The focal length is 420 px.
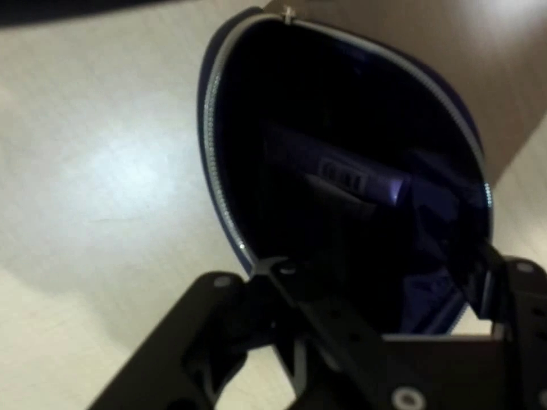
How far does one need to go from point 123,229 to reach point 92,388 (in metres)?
0.178

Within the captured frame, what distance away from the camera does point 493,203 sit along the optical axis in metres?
0.258

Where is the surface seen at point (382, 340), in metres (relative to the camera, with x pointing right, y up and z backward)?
(0.023, -0.028, -0.086)

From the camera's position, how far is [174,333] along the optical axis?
3.80 inches

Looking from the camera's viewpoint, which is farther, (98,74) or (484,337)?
(98,74)

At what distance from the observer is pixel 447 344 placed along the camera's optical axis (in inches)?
3.62

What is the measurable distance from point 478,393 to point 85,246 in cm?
28.9

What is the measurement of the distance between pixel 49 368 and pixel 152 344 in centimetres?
34.6

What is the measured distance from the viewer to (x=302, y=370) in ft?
0.343

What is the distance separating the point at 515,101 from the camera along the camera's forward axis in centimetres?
22.7

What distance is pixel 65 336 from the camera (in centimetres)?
35.6

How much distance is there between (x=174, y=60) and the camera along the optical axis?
24.0cm

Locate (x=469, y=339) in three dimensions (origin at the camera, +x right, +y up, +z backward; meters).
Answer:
(0.046, -0.032, -0.095)

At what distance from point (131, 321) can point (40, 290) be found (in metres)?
0.071

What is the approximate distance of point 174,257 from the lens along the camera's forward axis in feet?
1.005

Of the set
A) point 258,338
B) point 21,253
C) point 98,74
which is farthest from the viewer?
point 21,253

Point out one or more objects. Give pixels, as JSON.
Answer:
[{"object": "purse", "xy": [208, 142]}, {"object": "pale strip", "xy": [339, 193]}, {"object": "slim light packet", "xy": [362, 180]}]

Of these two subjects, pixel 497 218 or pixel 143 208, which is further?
pixel 143 208
